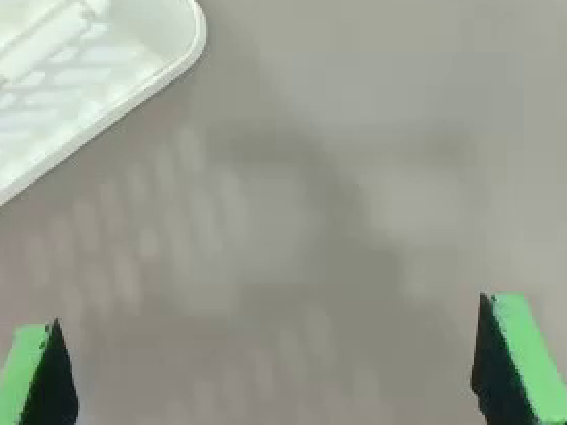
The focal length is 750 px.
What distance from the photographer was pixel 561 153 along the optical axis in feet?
0.79

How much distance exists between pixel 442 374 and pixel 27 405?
15.6 cm

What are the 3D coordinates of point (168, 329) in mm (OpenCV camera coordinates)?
(-39, 41, 254)

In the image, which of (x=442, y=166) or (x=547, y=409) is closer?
(x=547, y=409)

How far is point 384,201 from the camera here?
24.7 centimetres

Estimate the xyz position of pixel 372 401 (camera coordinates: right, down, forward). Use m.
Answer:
(0.030, 0.064, 0.248)

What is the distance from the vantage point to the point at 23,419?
0.13 m

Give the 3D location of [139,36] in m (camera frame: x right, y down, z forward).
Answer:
(-0.040, -0.049, 0.203)

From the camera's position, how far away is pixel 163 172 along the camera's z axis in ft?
0.83

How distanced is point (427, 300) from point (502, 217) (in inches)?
1.45

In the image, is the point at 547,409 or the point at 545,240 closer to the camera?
the point at 547,409

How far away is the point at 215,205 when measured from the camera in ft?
0.83

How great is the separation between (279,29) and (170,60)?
4.0cm

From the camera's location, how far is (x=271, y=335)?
0.25 meters

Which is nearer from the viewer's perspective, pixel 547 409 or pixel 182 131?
pixel 547 409

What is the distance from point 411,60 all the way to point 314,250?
72 millimetres

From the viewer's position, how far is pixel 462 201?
0.24m

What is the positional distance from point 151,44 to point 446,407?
153mm

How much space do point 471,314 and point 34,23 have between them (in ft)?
0.55

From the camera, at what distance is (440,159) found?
9.67 inches

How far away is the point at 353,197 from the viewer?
0.25m
